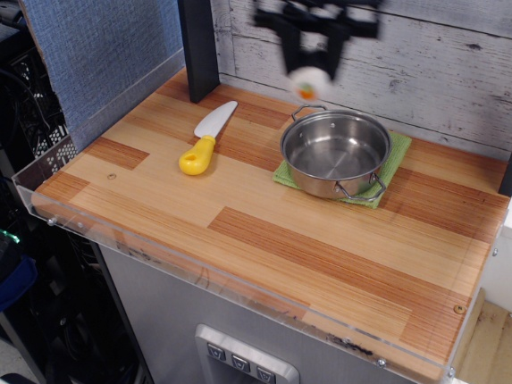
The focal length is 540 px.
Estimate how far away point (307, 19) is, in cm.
40.9
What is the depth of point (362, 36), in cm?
40.6
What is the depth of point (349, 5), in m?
0.388
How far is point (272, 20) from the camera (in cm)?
41.5
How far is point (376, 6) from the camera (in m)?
0.387
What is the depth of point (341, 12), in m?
0.401
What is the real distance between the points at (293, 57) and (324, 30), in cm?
3.1
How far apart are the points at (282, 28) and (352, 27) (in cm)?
5.2
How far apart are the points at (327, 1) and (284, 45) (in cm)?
4.8
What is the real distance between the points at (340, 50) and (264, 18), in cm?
6.4
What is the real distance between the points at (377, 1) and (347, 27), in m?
0.027
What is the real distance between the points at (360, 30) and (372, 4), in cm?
2.3
